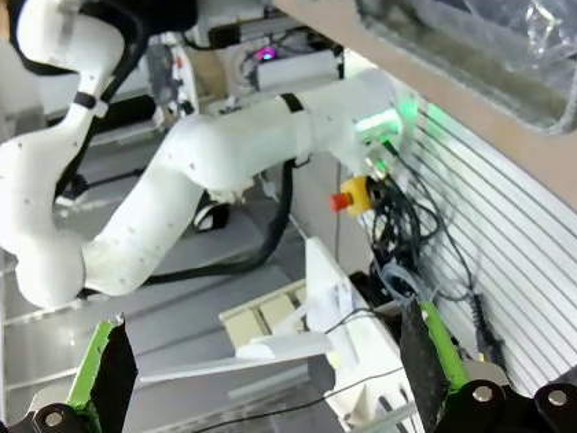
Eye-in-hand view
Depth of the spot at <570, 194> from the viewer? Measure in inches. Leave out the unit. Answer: 15.6
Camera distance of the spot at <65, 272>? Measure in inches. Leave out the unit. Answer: 29.3
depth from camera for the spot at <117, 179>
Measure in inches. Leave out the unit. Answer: 176.9
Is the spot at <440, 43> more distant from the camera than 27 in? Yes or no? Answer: no
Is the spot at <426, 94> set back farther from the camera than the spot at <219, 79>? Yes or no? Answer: no
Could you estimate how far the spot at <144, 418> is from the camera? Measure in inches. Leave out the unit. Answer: 115.0
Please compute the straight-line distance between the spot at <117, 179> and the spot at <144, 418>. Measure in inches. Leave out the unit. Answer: 93.2
